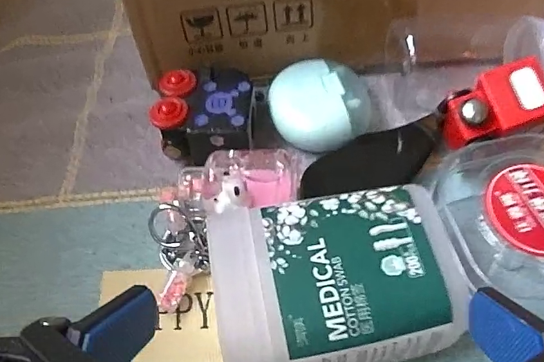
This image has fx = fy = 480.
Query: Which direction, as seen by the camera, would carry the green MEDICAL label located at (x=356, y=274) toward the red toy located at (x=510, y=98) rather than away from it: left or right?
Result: Right.
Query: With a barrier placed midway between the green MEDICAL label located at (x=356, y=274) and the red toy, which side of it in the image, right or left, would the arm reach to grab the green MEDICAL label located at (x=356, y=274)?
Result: Left.
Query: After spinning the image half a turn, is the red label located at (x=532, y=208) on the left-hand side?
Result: Yes.
